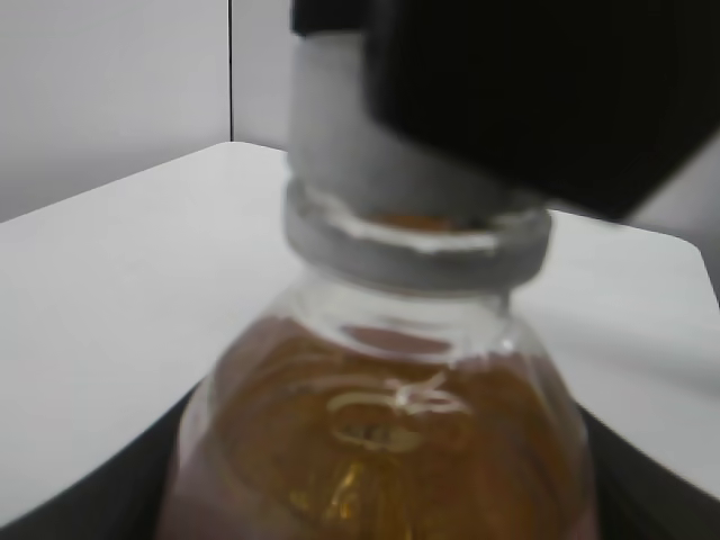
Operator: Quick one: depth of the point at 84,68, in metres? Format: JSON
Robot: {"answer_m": 0.568}
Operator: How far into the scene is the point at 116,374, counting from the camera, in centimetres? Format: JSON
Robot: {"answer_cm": 32.8}
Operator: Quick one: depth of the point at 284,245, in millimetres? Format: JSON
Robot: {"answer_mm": 500}
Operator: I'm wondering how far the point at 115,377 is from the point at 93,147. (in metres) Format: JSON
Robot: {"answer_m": 0.367}
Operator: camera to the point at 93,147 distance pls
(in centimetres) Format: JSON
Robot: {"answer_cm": 60.6}
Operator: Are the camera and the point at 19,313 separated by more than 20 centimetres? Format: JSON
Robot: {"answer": true}
